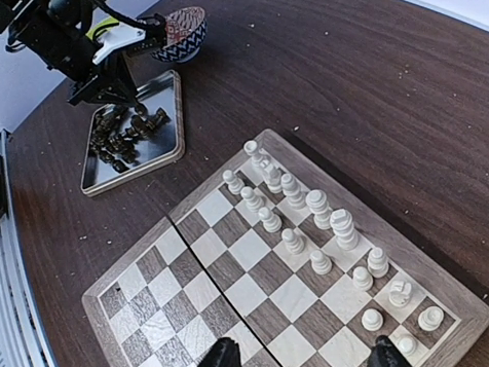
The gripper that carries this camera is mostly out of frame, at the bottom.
To bring the tool in line with the metal tray seen at column 160, row 150, nudge it left.
The distance separating the board seen at column 299, row 317 from the fingertips is 17.9 cm.
Along the tool axis, the metal tray seen at column 160, row 150 sits beyond the tool tip by 34.2 cm.
